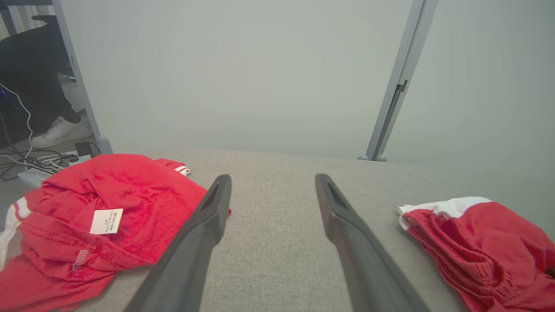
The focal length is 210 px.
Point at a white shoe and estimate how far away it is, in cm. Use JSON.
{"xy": [64, 131], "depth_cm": 122.9}
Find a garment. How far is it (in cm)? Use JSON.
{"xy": [70, 261], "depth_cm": 18.4}
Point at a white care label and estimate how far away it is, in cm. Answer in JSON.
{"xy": [106, 218], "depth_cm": 21.1}
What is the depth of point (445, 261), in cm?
21.4
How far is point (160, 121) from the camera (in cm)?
73.1
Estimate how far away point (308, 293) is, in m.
0.20
